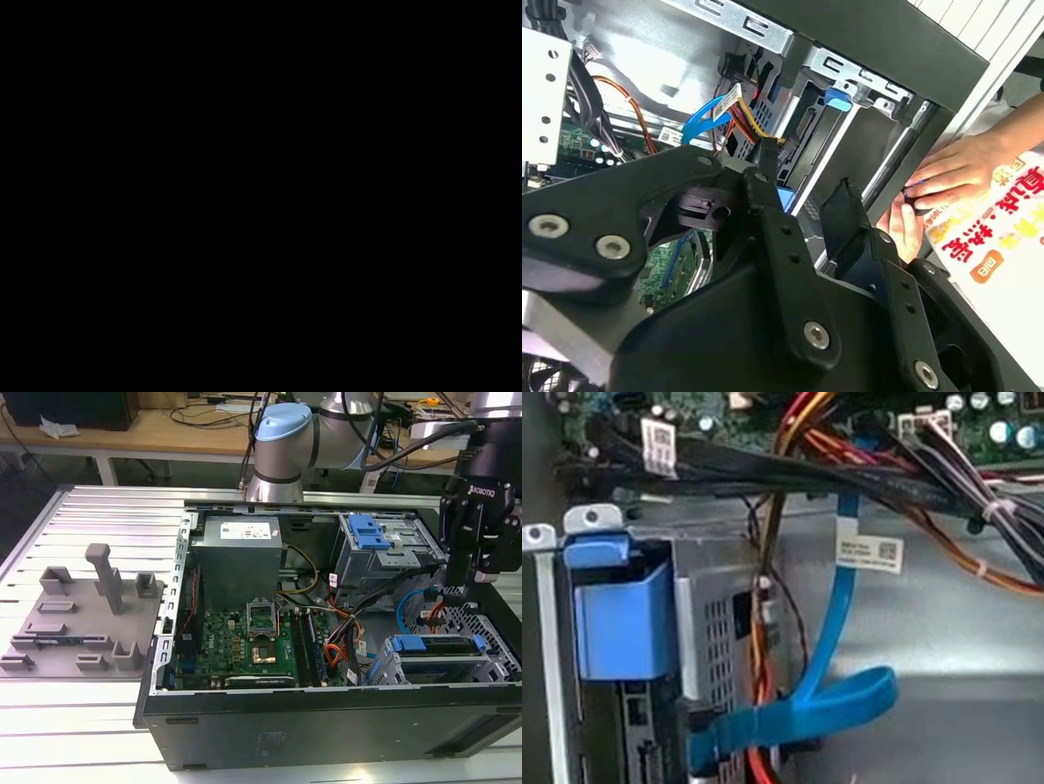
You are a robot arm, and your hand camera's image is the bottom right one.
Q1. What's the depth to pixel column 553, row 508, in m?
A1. 0.338 metres

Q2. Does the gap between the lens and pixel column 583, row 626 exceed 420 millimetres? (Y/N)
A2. N

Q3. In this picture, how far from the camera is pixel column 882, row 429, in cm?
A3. 28.6 centimetres

